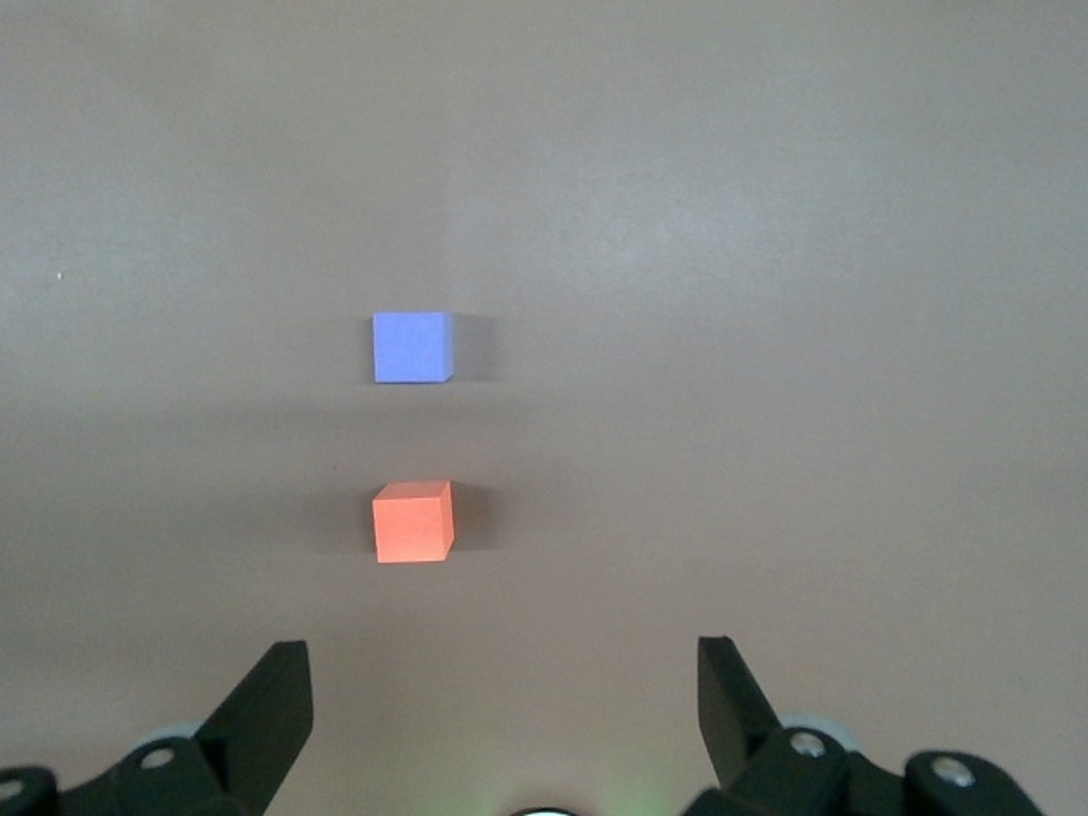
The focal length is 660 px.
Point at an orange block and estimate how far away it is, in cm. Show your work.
Position in the image: (413, 510)
Edges: (375, 524), (453, 519)
Apparent span = √((453 − 375)² + (524 − 519)²) = 78 px
Actual span ≈ 7.1 cm
Depth = focal length × actual span / apparent span = 660 × 7.1 / 78 = 60.1 cm
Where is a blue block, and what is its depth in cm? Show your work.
Position in the image: (413, 340)
Edges: (374, 347), (451, 347)
Apparent span = 451 − 374 = 77 px
Actual span ≈ 6.7 cm
Depth = focal length × actual span / apparent span = 660 × 6.7 / 77 = 57.4 cm
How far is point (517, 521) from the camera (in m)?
0.661
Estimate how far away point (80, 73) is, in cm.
58.9
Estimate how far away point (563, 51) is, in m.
0.583
